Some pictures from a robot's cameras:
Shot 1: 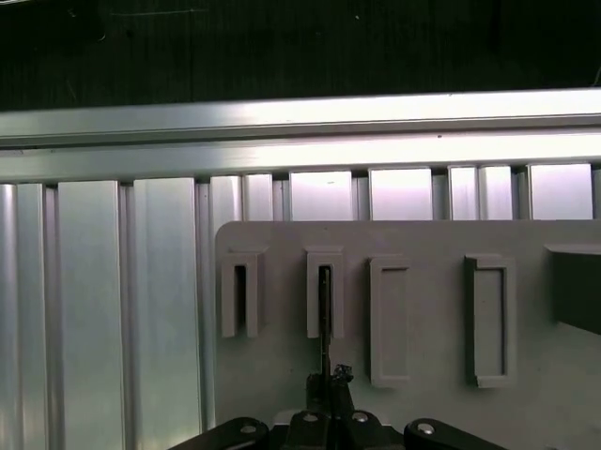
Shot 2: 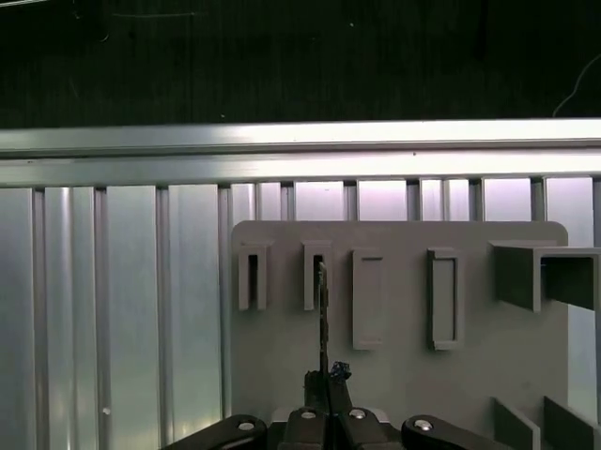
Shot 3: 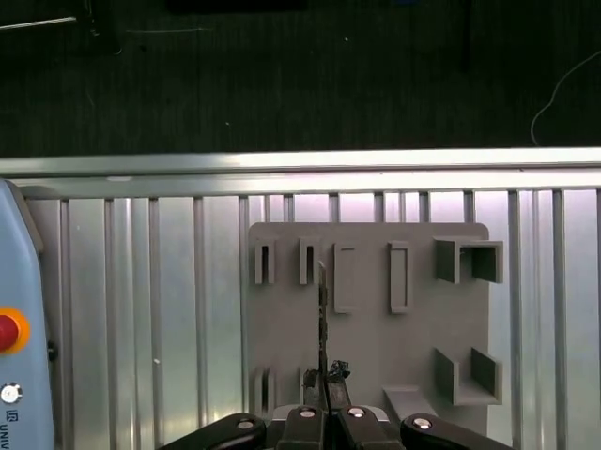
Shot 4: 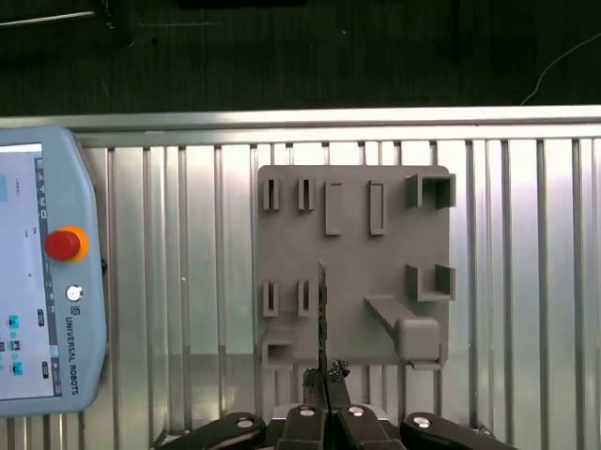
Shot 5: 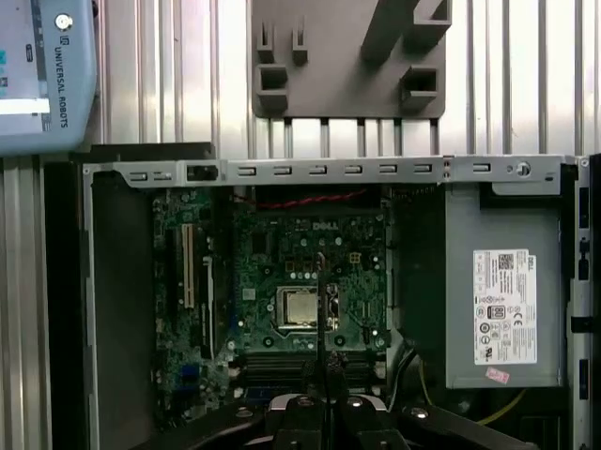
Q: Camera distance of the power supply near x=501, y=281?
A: Approx. 24.8 cm.
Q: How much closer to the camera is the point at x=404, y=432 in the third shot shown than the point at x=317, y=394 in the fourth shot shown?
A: 3.8 cm.
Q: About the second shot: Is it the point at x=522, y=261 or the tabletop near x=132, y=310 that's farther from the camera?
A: The tabletop near x=132, y=310.
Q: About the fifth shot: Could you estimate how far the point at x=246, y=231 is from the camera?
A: Approx. 39.1 cm.
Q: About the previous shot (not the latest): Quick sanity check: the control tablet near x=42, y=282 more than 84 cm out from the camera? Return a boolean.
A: False
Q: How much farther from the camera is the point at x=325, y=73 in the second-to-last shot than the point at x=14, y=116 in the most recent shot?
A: 82.8 cm.
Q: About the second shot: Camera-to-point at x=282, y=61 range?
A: Approx. 102.0 cm.
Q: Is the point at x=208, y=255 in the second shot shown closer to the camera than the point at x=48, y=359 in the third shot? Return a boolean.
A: True
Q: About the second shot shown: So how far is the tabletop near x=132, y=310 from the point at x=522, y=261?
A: Approx. 22.9 cm.
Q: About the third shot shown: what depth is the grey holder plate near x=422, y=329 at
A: Approx. 31.9 cm.
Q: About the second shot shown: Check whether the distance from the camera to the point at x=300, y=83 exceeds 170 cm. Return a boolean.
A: False
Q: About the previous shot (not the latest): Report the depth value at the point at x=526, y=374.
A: Approx. 40.8 cm.
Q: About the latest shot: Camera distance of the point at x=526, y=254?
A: Approx. 24.7 cm.
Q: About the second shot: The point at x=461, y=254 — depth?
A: Approx. 21.7 cm.
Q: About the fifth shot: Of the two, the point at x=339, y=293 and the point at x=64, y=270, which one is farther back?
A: The point at x=339, y=293.
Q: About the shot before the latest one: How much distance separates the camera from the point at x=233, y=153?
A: Approx. 40.8 cm.
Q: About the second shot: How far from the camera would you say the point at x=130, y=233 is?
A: Approx. 23.2 cm.
